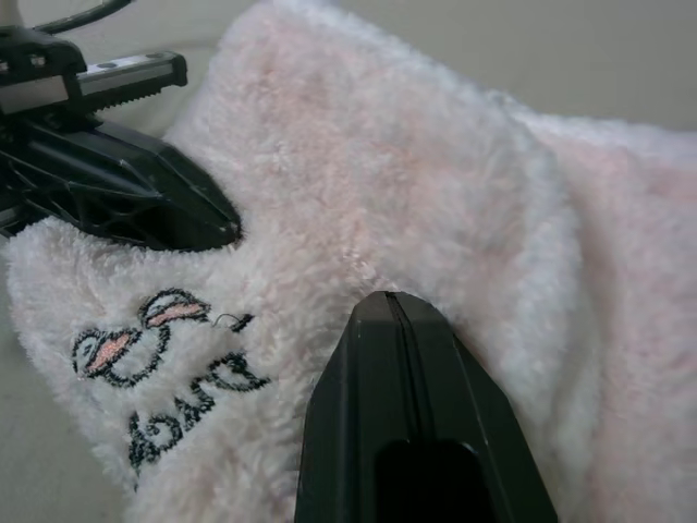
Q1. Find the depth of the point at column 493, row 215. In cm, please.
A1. 8.3 cm

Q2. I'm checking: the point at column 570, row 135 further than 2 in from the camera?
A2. Yes

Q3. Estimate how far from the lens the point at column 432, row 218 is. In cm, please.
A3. 8.9 cm

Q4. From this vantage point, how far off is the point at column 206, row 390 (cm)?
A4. 8.3 cm

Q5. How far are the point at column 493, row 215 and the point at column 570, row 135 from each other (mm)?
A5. 38 mm

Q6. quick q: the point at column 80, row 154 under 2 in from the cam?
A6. No

